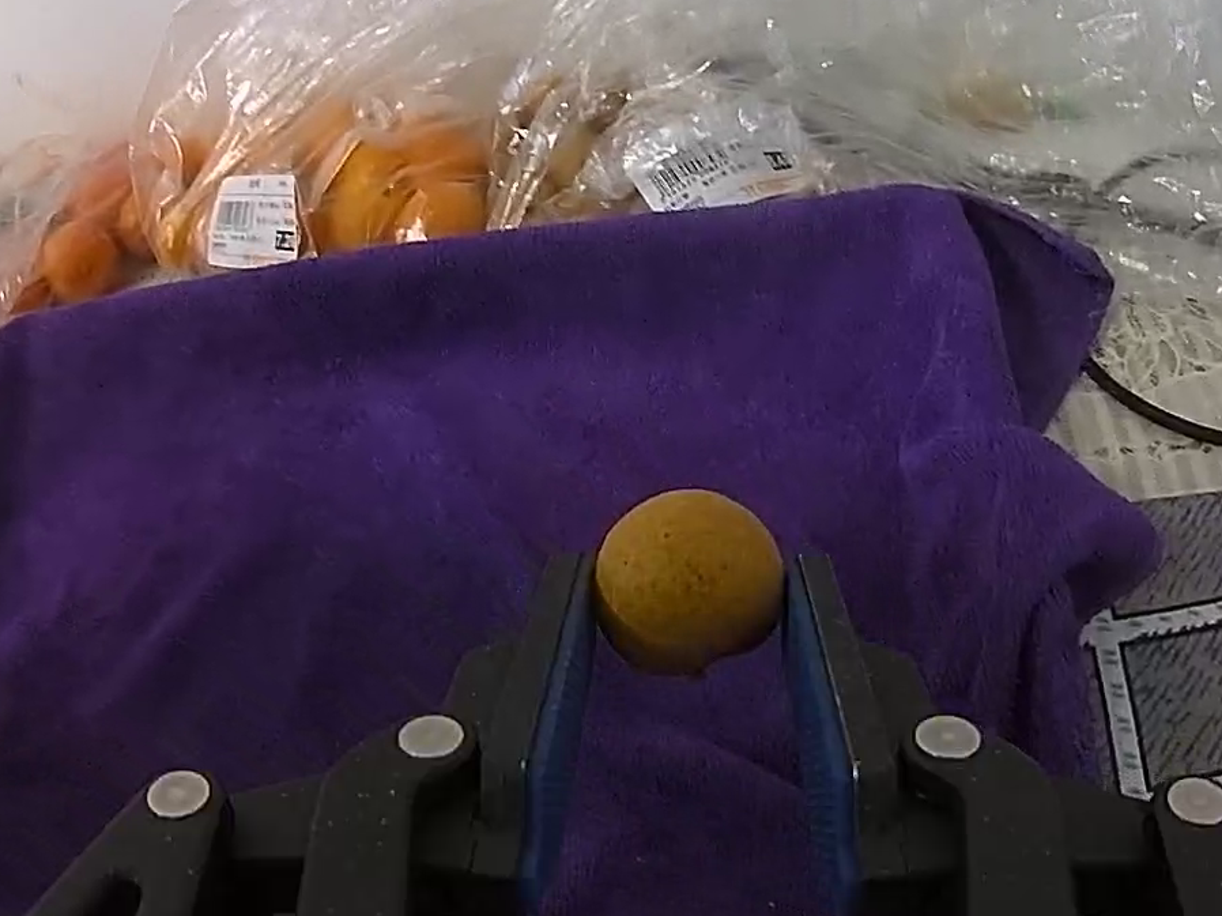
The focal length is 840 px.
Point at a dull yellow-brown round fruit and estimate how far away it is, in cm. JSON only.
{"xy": [689, 579], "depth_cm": 10.8}
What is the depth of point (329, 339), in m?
0.236
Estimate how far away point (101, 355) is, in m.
0.242
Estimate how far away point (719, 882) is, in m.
0.125
